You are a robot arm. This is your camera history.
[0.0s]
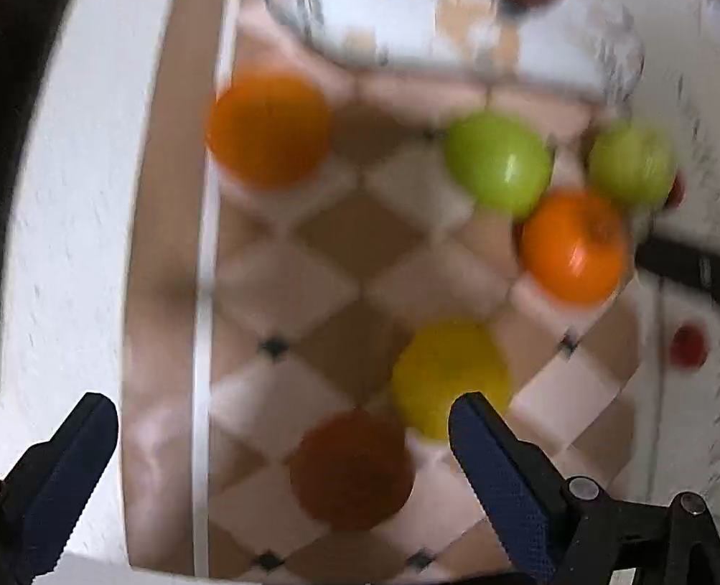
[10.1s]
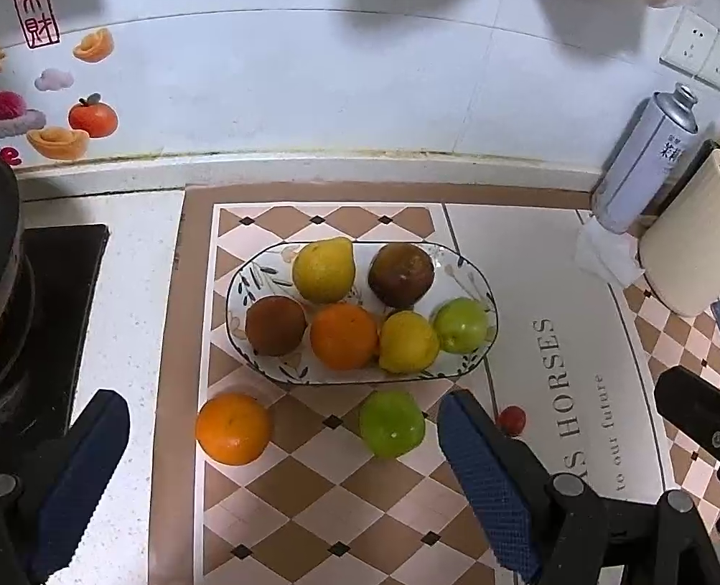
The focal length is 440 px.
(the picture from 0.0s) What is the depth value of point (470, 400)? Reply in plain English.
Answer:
I'd estimate 10.5 centimetres.
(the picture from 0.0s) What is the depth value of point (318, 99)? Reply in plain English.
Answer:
Close to 19.2 centimetres.
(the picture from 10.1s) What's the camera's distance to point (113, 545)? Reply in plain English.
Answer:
Its depth is about 29.9 centimetres.
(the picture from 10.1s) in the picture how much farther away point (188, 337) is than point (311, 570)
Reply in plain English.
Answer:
Roughly 9.2 centimetres farther from the camera.
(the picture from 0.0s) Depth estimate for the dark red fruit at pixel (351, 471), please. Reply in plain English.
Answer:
The camera is 19.5 centimetres from the dark red fruit at pixel (351, 471).
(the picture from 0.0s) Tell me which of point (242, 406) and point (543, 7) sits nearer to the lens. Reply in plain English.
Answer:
Point (242, 406), by the look of it.
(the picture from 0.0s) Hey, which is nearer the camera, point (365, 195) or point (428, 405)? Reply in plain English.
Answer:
Point (428, 405), by the look of it.
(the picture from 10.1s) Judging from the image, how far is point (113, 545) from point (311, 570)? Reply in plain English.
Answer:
Roughly 17.7 centimetres in a straight line.
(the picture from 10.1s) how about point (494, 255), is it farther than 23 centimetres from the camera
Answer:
yes
